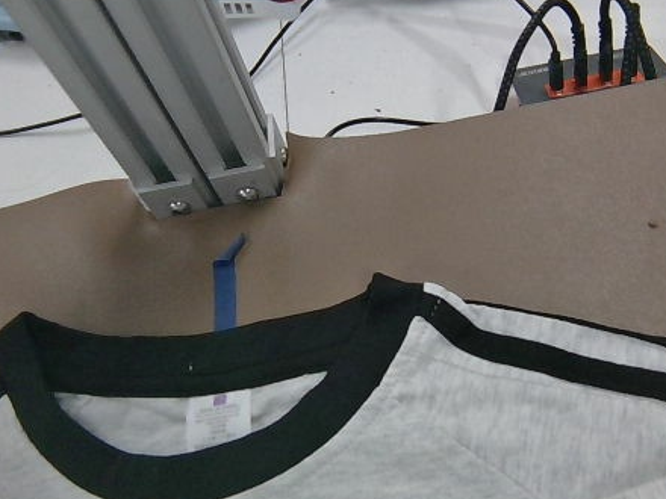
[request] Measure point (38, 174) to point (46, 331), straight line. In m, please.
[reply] 0.245 m
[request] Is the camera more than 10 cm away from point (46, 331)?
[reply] Yes
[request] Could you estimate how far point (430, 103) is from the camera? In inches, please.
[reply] 19.0 in
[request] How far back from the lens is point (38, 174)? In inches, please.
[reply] 20.6 in
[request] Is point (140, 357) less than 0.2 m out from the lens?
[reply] No
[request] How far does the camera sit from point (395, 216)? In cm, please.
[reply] 31.4 cm
